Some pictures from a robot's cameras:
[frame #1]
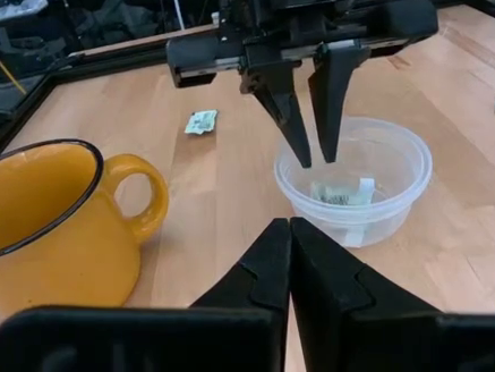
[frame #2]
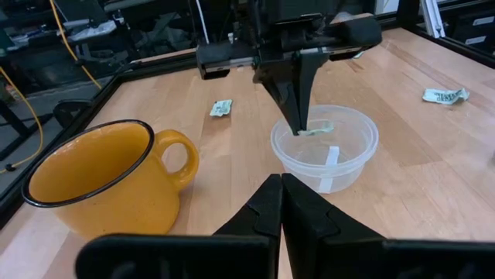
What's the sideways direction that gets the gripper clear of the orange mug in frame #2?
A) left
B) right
B) right

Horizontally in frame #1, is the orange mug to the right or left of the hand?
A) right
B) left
B) left

